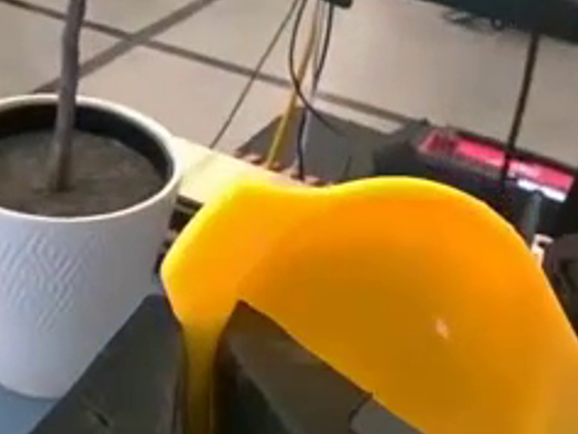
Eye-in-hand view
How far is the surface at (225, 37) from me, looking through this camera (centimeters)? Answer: Somewhere near 318.8 cm.
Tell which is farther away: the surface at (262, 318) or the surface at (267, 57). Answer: The surface at (267, 57), it's more distant.
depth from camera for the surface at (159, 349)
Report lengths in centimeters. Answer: Maybe 8.5 cm.
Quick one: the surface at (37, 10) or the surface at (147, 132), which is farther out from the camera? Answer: the surface at (37, 10)
